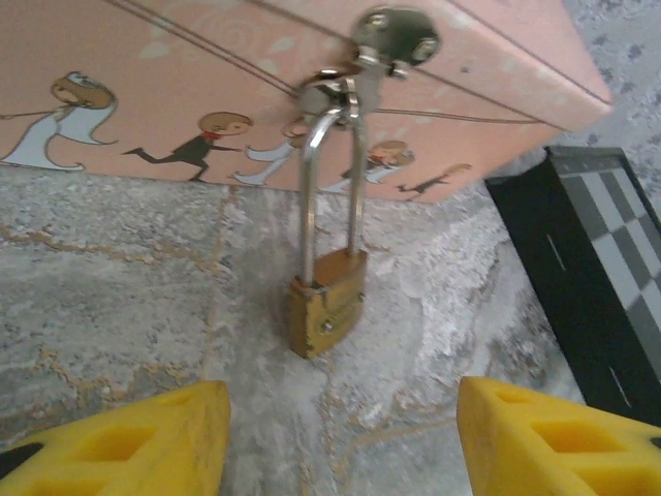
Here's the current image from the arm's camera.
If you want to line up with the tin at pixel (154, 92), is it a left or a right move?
left
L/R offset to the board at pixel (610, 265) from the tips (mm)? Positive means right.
152
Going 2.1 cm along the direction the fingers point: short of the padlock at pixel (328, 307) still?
Yes.
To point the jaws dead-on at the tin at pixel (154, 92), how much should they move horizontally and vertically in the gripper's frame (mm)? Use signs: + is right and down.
-40, -65
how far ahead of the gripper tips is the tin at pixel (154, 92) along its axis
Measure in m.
0.023
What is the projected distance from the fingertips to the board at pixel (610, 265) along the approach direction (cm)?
13.3
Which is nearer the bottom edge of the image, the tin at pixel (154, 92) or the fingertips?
The fingertips.
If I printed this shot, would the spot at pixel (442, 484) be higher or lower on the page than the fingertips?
Lower.
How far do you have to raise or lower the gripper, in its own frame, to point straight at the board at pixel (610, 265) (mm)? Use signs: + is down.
34
